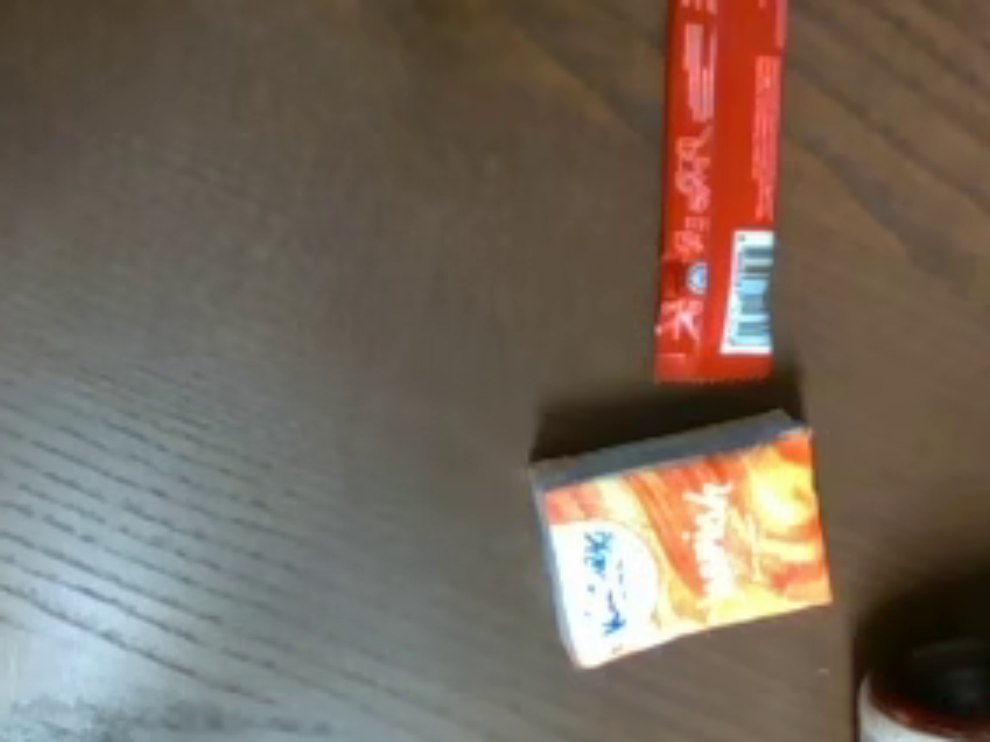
[request] narrower than 0.055 metres, the orange packet at pixel (680, 523)? Answer yes or no.
[reply] No.
[request] Camera-to-orange packet at pixel (680, 523) range? Roughly is fine.
[reply] 0.29 metres.
[request] From where this photo was taken, how far away is the red stick pack at pixel (704, 29)? Roughly is fine.
[reply] 0.28 metres.
